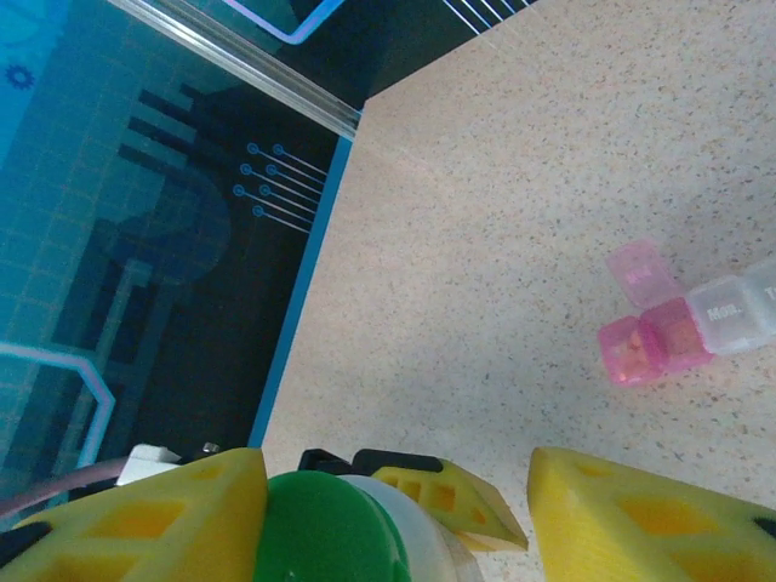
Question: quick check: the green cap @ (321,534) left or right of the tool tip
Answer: Left.

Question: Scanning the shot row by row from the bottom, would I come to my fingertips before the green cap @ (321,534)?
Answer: No.

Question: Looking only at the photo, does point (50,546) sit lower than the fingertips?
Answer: Yes.

